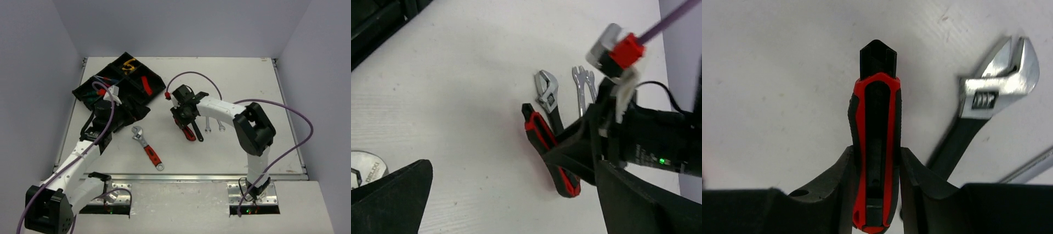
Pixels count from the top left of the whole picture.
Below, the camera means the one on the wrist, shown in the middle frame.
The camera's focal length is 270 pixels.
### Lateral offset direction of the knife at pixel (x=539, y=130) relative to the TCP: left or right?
right

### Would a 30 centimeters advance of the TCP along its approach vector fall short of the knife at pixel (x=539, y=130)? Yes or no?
no

